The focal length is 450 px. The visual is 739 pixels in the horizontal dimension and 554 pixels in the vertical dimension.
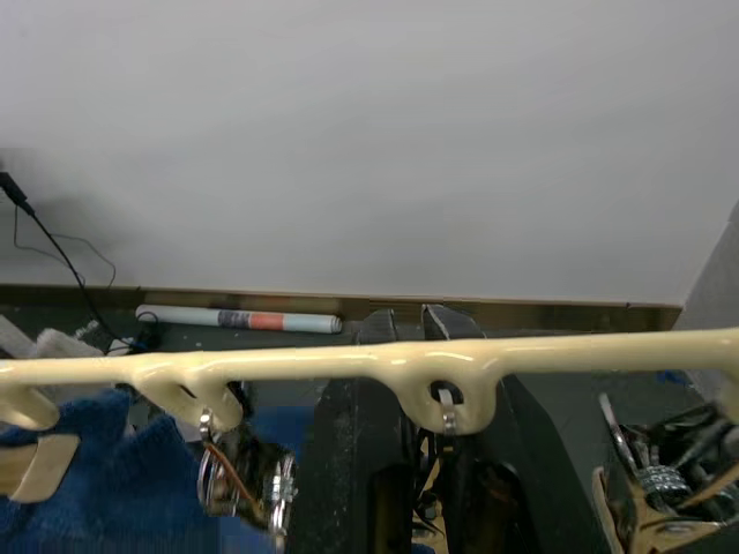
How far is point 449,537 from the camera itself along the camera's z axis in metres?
0.066

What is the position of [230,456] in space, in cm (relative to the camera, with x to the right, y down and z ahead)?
(-2.6, 3.4, 8.2)

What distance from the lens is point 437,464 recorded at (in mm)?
67

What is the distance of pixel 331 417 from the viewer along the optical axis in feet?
0.207

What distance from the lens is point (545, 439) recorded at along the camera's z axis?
2.43 inches

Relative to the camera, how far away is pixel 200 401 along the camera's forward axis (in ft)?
0.227

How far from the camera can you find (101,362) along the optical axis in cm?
6.9

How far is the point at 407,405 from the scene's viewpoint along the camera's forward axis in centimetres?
6.4

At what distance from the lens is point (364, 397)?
66 millimetres

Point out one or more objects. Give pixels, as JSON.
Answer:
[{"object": "yellow-green wire clip hanger", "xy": [345, 366]}]
